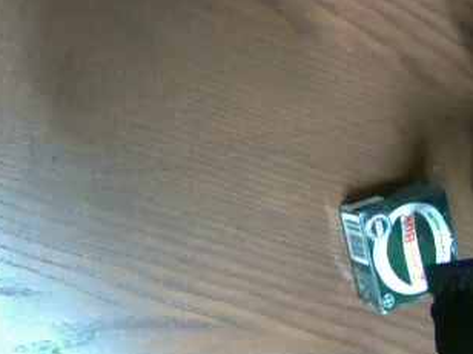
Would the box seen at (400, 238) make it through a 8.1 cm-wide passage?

yes

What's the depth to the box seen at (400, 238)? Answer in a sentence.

From where the picture was taken, the box seen at (400, 238) is about 0.297 m away.

